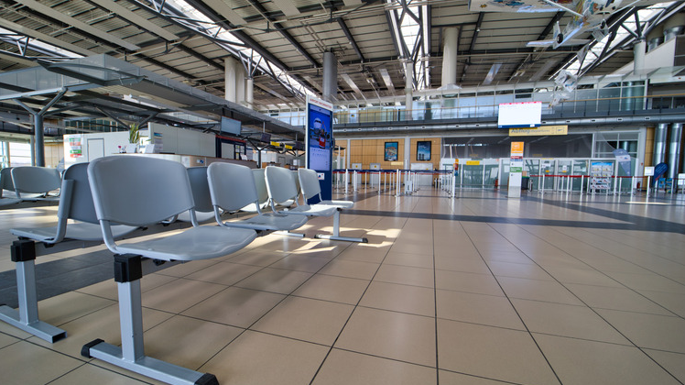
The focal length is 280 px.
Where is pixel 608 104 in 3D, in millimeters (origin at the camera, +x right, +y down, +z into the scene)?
(13588, -4510, 14625)

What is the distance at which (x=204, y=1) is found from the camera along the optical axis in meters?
8.24

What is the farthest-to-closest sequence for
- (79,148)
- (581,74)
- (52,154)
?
(52,154), (581,74), (79,148)

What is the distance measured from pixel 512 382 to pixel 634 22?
16.0 metres

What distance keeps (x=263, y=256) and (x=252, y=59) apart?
39.6 feet

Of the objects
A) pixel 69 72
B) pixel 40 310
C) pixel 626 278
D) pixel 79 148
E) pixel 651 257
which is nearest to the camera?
pixel 40 310

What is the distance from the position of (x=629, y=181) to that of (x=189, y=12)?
2121 cm

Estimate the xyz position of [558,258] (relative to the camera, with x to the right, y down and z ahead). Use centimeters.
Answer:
(202, 61, 266)

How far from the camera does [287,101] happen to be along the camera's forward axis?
19746 mm

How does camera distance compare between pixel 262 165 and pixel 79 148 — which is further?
pixel 262 165

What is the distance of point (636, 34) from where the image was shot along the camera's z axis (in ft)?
34.6

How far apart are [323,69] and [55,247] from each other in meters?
12.5

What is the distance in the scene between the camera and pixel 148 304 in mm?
1583

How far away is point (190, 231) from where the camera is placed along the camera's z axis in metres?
1.53

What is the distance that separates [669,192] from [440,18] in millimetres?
14060

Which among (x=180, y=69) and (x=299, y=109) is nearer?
(x=180, y=69)

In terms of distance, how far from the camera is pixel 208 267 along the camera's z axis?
2.26 metres

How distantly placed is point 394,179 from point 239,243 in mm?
20034

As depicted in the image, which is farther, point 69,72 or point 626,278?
point 69,72

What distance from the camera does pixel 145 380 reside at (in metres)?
0.99

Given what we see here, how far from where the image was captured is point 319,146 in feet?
15.3

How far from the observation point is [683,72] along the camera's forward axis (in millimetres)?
13290

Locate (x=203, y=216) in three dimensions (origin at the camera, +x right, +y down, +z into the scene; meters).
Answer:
(-1.03, 0.18, 2.06)
